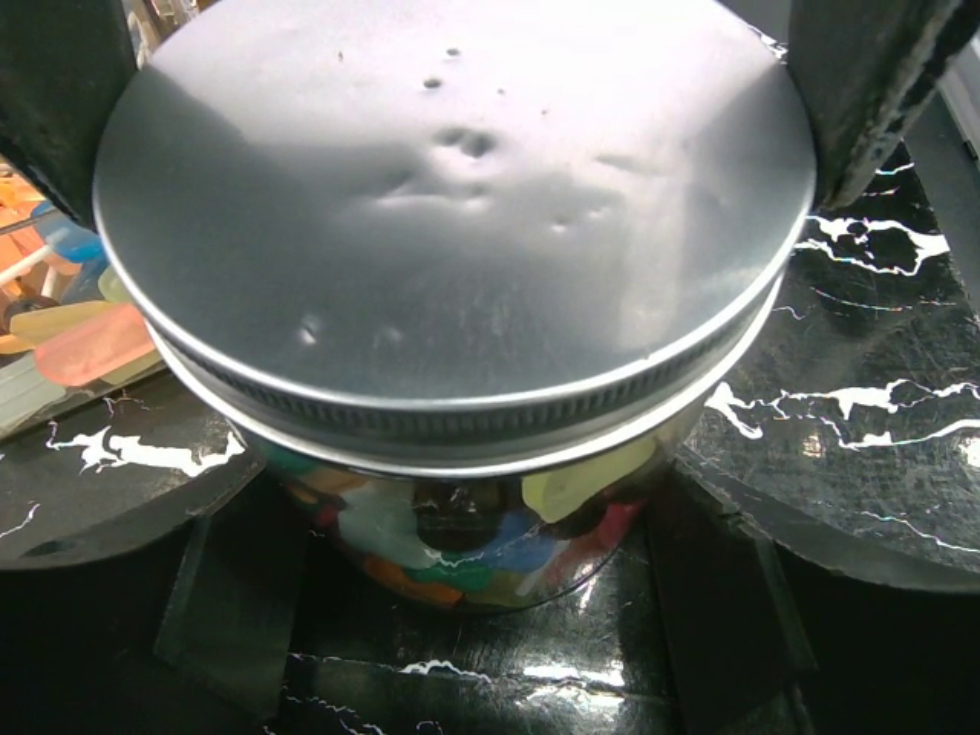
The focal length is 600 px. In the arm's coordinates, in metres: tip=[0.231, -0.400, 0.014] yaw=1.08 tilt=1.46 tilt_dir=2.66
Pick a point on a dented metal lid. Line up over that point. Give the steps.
Dented metal lid: pixel (460, 199)
Going straight down, the gripper lands at: (484, 450)
Error right in the image ≈ 0.003 m
Error up in the image ≈ -0.018 m (measured parallel to the ground, though from here the point appears above the landing spot)
Image right, in the arm's axes = (cos(yaw), sin(yaw)) = (cos(1.08), sin(1.08)) = (0.471, 0.882)
Image up, in the arm's axes = (-sin(yaw), cos(yaw)) = (-0.882, 0.471)
Move = error right × image right + error up × image up = 0.003 × (0.471, 0.882) + (-0.018) × (-0.882, 0.471) = (0.017, -0.006) m
New position = tip + move = (0.231, -0.400) + (0.017, -0.006) = (0.248, -0.406) m
Length of the move = √(0.017² + (-0.006)²) = 0.018 m
Lined up before the move (within 0.02 m)? 0.018 < 0.02, so yes
